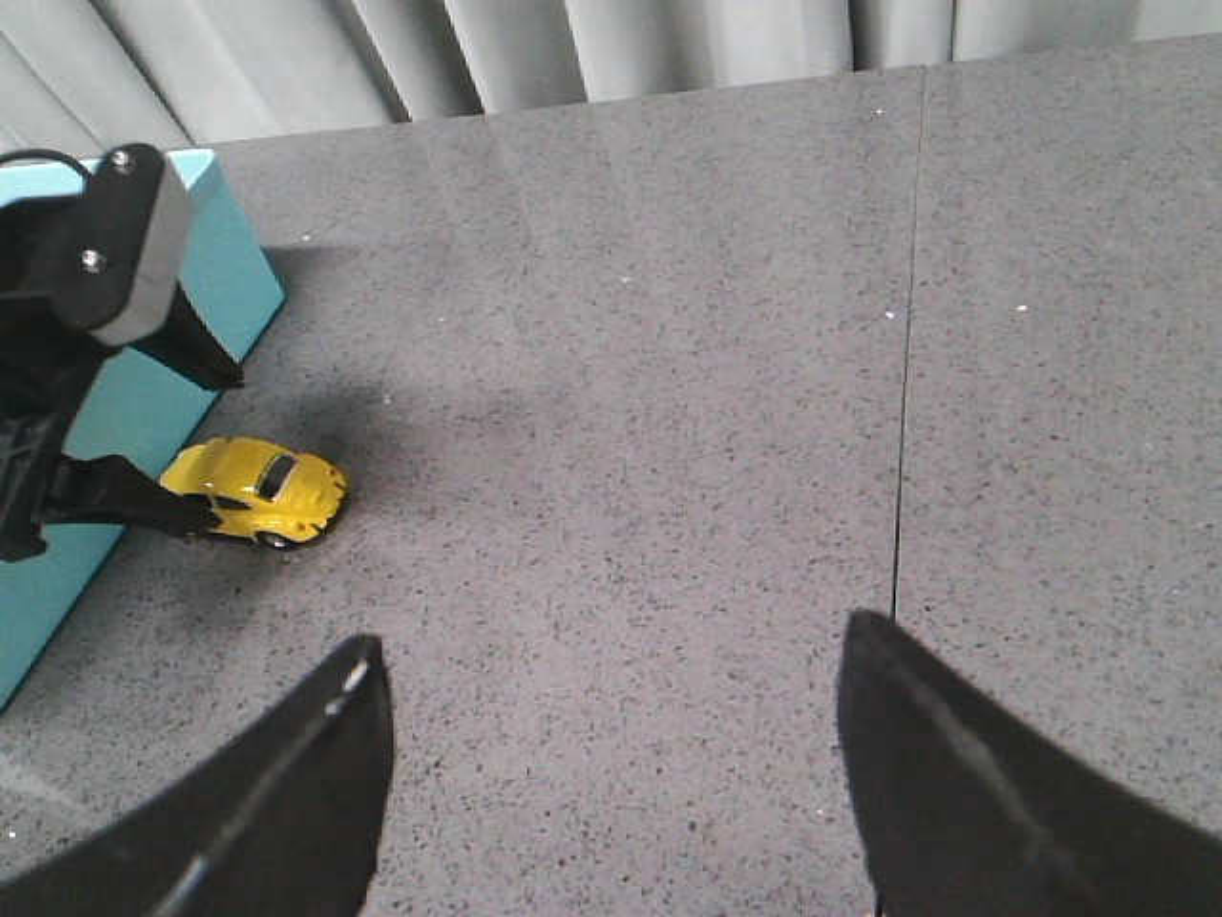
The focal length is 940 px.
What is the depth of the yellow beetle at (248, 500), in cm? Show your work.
Real size ~ 4.6 cm
Opposite edges: (240, 537), (263, 442)
Size in pixels = sqrt((263 - 240)**2 + (537 - 442)**2) = 98 px
Depth = focal length * real size / size in pixels = 940 * 4.6 / 98 = 44.1 cm
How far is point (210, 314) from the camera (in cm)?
53.6
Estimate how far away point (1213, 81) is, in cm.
51.9
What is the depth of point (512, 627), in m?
0.40
